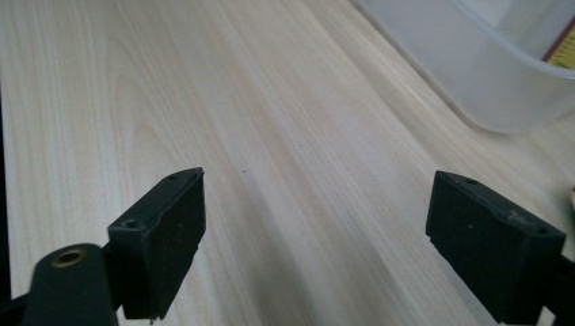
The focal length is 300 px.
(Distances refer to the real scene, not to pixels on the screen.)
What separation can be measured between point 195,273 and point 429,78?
0.524 ft

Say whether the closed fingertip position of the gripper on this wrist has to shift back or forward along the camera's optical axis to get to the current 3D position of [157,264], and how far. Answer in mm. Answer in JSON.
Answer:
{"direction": "back", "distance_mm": 45}

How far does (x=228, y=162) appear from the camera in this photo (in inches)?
5.97

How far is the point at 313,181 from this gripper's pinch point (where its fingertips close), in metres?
0.033

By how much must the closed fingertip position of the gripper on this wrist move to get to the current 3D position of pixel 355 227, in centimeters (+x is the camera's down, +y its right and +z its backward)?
(2.0, 2.3, -2.1)

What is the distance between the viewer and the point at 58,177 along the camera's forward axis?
15.2 centimetres

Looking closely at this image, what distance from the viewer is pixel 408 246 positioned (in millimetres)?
129

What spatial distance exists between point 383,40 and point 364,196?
0.357ft

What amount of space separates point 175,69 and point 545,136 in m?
0.211

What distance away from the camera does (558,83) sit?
0.358 ft

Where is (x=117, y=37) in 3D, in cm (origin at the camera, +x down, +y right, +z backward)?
(-8.7, -11.6, -20.1)

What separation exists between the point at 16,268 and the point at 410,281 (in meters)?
0.172

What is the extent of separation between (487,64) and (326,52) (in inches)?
3.55

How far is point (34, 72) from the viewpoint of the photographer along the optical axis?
188 mm

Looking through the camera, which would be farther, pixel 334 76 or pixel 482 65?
pixel 334 76

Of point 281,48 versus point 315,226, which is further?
point 281,48

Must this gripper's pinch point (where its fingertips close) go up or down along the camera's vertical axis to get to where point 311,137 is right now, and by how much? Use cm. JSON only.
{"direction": "up", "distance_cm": 2.2}

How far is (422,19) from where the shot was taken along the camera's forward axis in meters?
0.149

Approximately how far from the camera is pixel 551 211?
13.3 centimetres

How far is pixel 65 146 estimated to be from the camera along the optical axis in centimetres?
16.1

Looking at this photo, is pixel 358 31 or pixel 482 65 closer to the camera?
pixel 482 65

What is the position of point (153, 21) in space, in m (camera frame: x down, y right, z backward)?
(-0.101, -0.094, -0.207)

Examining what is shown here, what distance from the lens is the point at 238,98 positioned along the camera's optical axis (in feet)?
0.561

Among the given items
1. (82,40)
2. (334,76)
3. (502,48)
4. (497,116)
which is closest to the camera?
(502,48)

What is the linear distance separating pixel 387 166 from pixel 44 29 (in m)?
0.250

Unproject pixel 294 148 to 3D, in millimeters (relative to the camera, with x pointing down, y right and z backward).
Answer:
(-8, 5, -154)

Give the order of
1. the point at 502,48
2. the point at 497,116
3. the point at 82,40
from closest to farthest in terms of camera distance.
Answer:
the point at 502,48
the point at 497,116
the point at 82,40
